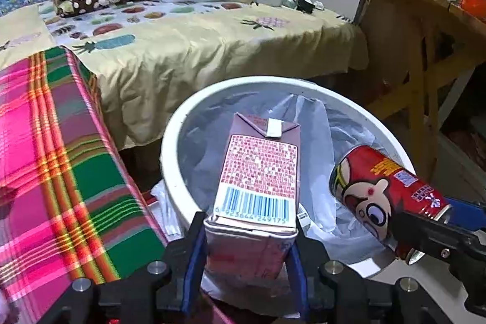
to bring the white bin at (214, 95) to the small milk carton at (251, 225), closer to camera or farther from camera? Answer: closer
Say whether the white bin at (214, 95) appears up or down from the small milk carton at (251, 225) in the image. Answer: up
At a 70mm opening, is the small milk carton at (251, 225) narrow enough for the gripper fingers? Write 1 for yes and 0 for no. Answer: 1
